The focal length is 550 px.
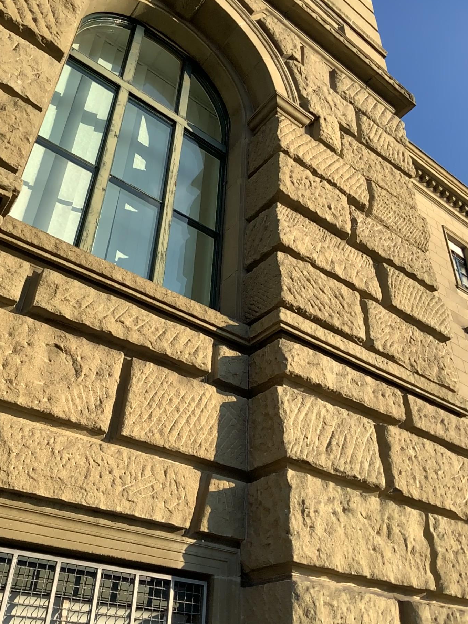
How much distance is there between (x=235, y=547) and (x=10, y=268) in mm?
1831

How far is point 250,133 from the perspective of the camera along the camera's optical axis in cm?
482

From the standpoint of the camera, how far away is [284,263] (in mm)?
3730

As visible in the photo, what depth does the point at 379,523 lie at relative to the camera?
304 centimetres

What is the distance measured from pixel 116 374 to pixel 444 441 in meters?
2.36

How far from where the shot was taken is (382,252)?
4651mm

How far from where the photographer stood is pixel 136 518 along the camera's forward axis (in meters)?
2.58

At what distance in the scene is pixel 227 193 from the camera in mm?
4640

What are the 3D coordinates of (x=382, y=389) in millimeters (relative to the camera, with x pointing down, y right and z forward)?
(522, 997, 3707)

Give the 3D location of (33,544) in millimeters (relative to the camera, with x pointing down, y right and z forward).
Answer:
(981, -845, 2318)

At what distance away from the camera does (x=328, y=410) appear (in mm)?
3298

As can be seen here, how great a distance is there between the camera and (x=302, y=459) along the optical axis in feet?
9.70

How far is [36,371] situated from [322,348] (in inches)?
70.2

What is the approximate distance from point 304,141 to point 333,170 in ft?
1.21

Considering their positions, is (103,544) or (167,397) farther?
(167,397)

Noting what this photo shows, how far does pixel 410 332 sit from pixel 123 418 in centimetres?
248

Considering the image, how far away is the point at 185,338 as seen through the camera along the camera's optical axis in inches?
126

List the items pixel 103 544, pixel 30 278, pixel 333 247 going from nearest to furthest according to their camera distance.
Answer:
1. pixel 103 544
2. pixel 30 278
3. pixel 333 247

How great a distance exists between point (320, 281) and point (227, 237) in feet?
2.97

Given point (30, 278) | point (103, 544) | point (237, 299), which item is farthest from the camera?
point (237, 299)

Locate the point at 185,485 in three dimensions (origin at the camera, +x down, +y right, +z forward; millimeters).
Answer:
(885, -246, 2814)

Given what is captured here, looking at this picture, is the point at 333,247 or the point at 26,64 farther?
the point at 333,247

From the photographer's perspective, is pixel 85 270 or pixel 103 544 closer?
pixel 103 544
